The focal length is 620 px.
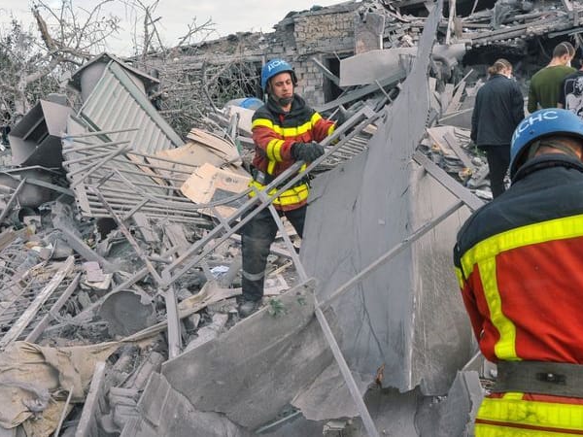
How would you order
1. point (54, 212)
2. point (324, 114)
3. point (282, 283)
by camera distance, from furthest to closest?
point (324, 114), point (54, 212), point (282, 283)

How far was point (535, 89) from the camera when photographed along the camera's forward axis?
18.0 ft

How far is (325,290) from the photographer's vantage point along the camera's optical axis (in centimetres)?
307

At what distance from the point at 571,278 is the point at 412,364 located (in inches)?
36.7

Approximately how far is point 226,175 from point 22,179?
2.76 metres

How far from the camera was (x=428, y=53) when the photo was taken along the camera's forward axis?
239 centimetres

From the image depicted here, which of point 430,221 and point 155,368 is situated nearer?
point 430,221

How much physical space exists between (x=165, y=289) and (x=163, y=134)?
4.81 metres

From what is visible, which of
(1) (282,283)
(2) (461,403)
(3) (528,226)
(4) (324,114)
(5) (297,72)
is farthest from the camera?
(5) (297,72)

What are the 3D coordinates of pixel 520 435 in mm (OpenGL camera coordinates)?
(571, -542, -1565)

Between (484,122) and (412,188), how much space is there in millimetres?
3155

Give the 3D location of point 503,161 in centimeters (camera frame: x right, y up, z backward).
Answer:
(185, 49, -545)

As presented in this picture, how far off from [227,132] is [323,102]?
24.8 feet

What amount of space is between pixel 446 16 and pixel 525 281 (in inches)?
661

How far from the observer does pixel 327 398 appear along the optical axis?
2.37 metres

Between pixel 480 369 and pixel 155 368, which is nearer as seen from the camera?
pixel 480 369

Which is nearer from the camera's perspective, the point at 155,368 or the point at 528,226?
the point at 528,226

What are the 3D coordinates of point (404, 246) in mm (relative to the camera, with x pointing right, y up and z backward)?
(420, -103, -2318)

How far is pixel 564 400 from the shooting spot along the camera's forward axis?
1504 millimetres

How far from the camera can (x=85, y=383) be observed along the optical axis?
134 inches

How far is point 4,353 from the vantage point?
318 centimetres

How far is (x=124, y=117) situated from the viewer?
25.4 feet

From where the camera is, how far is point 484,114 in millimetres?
5371
